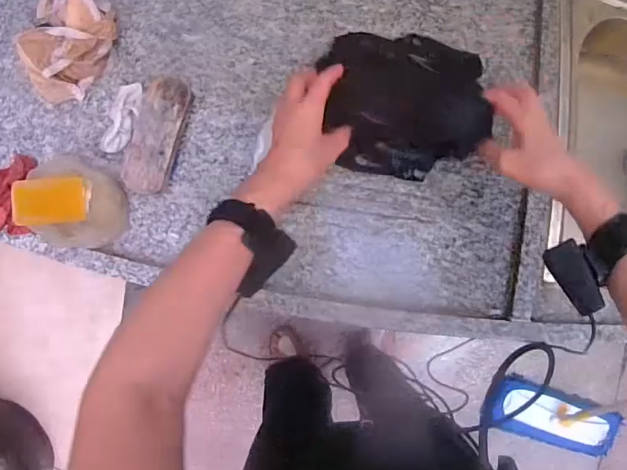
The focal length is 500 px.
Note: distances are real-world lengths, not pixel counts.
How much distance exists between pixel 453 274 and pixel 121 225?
401 mm

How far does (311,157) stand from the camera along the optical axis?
459mm

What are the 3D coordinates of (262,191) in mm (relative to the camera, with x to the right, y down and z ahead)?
(-43, -37, 425)

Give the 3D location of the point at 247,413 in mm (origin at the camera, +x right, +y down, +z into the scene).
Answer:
(-205, 544, 1445)

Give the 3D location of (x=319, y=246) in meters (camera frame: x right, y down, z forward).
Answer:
(0.007, 0.013, 0.596)

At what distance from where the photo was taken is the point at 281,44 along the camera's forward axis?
59.8 centimetres

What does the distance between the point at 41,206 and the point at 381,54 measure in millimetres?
400

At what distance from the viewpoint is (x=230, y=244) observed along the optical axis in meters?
0.391

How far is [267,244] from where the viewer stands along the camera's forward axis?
43.2 centimetres

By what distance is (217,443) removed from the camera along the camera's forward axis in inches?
57.12

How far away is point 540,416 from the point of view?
146.1cm

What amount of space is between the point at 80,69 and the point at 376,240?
42.4 centimetres

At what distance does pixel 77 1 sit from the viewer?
1.689 ft

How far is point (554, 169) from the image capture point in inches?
16.29

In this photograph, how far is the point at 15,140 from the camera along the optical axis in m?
0.590
